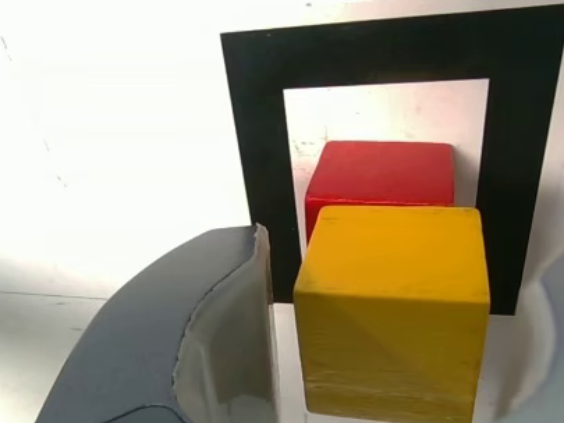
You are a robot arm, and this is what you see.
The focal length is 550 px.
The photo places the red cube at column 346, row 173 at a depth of 15.9 centimetres.
